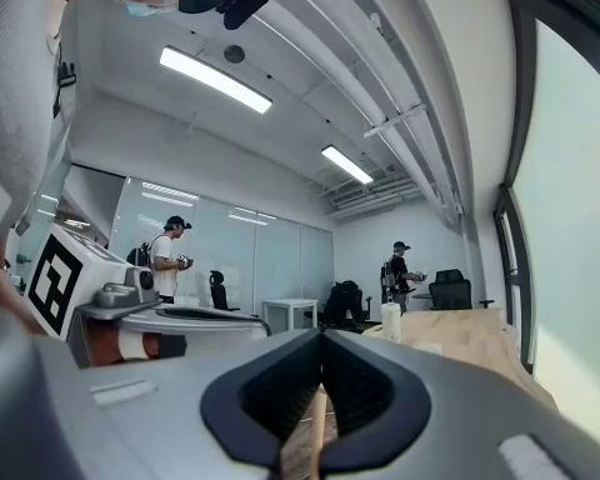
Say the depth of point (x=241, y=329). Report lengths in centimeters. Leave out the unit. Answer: 12.9
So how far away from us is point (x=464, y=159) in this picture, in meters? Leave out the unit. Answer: 1.193
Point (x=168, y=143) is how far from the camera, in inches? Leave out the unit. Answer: 100.4
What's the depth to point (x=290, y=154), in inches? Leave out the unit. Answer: 136.0
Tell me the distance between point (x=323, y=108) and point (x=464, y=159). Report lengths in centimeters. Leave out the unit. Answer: 191.1
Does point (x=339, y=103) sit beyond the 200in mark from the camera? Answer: Nope
